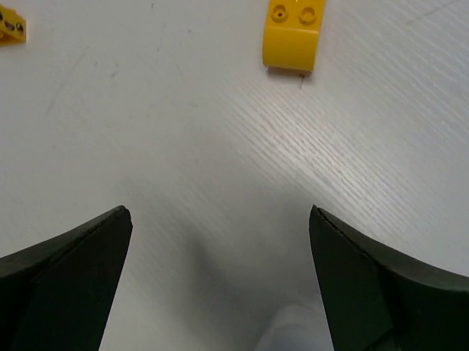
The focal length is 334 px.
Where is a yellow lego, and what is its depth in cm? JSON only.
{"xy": [297, 15], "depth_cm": 18.7}
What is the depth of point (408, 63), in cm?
21.1
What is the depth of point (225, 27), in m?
0.23
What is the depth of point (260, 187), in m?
0.23
